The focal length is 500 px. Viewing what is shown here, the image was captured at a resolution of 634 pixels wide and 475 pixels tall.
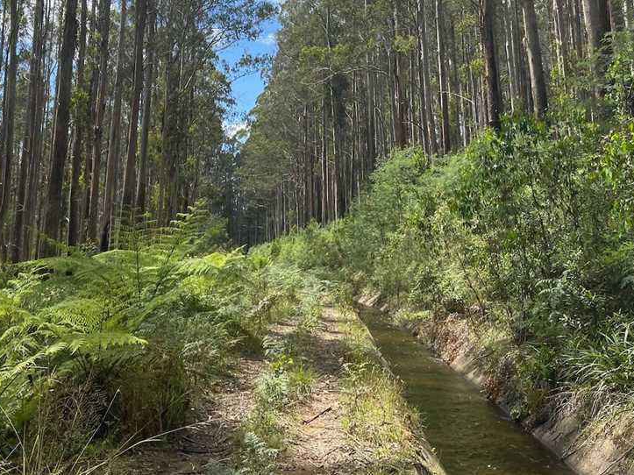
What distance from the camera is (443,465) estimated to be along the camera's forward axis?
477 centimetres

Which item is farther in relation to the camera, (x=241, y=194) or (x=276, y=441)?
(x=241, y=194)

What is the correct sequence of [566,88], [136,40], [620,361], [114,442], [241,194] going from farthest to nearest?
[241,194] > [136,40] > [566,88] > [620,361] > [114,442]

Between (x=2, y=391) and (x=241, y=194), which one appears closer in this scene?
(x=2, y=391)

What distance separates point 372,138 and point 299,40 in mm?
8494

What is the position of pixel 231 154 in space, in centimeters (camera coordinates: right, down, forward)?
(-1019, -990, 5897)

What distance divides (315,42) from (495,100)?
74.8ft

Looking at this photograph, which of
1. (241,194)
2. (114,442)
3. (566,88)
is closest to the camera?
(114,442)

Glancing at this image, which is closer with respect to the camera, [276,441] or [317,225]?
[276,441]

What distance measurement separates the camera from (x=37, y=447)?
270 centimetres

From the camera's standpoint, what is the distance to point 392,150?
2052 centimetres

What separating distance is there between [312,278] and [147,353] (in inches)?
352

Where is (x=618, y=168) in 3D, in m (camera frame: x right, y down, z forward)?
(2.73, -0.62, 4.62)

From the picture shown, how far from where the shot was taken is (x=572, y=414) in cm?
516

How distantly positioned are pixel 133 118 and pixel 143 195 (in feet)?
9.35

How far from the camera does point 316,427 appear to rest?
4.41 m

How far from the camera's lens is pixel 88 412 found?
3228 mm

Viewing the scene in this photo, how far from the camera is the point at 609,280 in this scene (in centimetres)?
552

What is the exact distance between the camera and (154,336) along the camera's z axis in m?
4.12

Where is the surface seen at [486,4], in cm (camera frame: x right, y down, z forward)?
(437, -603, 1306)

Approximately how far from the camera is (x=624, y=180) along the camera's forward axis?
4.71 meters

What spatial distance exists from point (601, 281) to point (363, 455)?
11.5 feet

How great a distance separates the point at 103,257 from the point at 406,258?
373 inches
